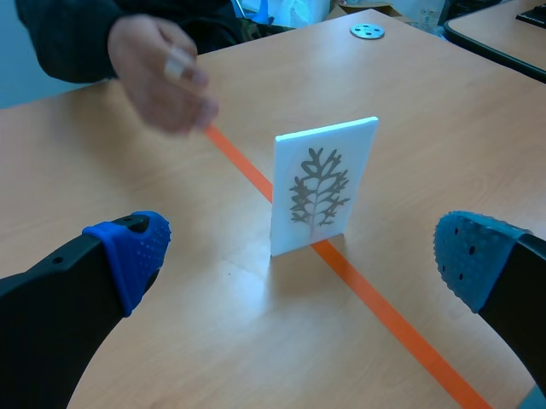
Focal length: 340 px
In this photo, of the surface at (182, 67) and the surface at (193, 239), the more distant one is the surface at (193, 239).
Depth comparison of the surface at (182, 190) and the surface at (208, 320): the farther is the surface at (182, 190).
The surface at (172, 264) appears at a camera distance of thirteen inches.
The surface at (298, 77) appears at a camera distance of twenty-two inches.
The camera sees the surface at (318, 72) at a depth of twenty-three inches.
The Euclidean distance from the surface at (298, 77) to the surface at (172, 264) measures fifteen inches.
